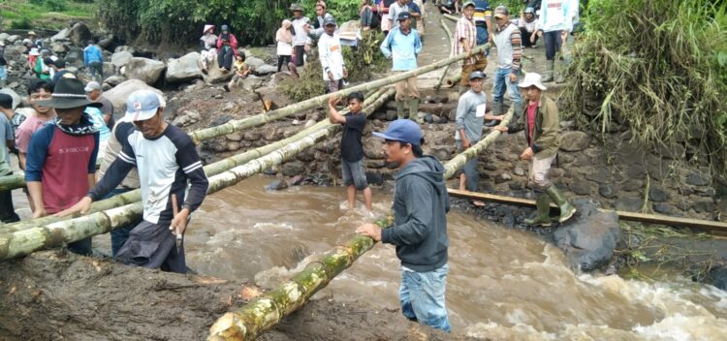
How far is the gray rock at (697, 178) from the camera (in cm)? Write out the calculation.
Edges: (685, 179), (709, 181)
True size ~ 31.5 cm
Size in the image = sqrt((709 - 685)**2 + (181 - 179)**2) = 24 px
Focal length ~ 540 px
Distance from the camera = focal length * true size / size in the image = 540 * 31.5 / 24 = 708.8 cm
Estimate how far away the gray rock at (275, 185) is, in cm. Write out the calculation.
Edges: (264, 187), (288, 183)
True size ~ 38.6 cm
Size in the image = sqrt((288 - 264)**2 + (187 - 183)**2) = 24 px
Distance from the camera = focal length * true size / size in the image = 540 * 38.6 / 24 = 868.5 cm
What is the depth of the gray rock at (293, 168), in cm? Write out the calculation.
Edges: (281, 170), (305, 166)
True size ~ 40.5 cm
Size in the image = sqrt((305 - 281)**2 + (170 - 166)**2) = 24 px
Distance from the camera = focal length * true size / size in the image = 540 * 40.5 / 24 = 911.2 cm
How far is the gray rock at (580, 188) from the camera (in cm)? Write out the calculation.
Edges: (568, 187), (590, 187)
True size ~ 30.0 cm
Size in the image = 590 - 568 = 22 px
Distance from the camera = focal length * true size / size in the image = 540 * 30.0 / 22 = 736.4 cm
